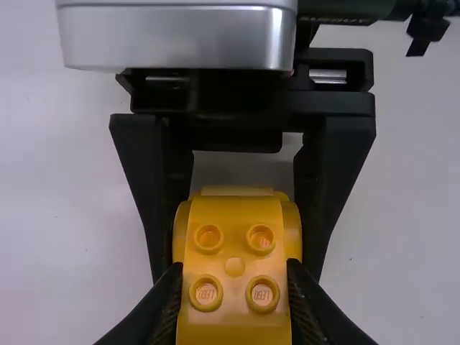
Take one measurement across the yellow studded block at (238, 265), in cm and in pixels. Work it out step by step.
True size ≈ 3.3 cm
Edges: (183, 265), (286, 265)
Size in pixels = 286 - 183 = 103 px
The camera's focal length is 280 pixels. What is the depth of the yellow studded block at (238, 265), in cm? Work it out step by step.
Depth = focal length · true size / size in pixels = 280 · 3.3 / 103 = 9.0 cm
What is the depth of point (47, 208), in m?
0.160
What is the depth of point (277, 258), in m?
0.090
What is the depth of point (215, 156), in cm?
17.7
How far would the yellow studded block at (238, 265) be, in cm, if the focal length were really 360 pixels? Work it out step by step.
Depth = focal length · true size / size in pixels = 360 · 3.3 / 103 = 11.5 cm
